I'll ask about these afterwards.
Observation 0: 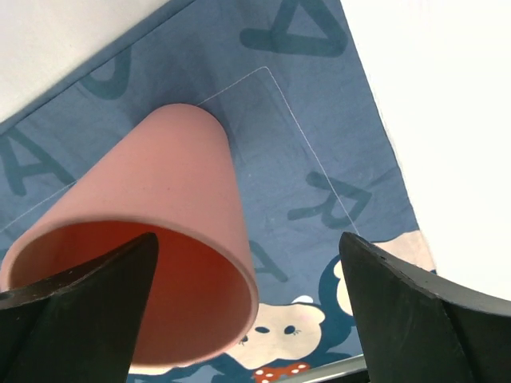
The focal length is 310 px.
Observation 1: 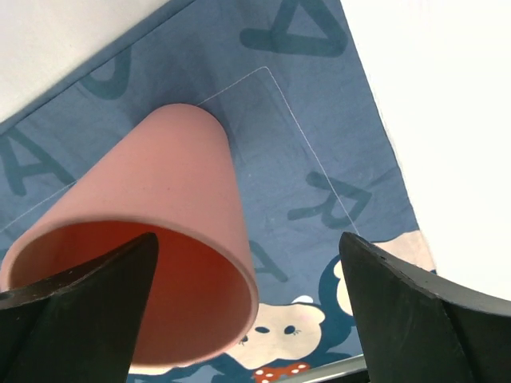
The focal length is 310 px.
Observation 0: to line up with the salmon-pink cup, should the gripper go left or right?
Left.
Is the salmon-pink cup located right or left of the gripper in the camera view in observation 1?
Left.
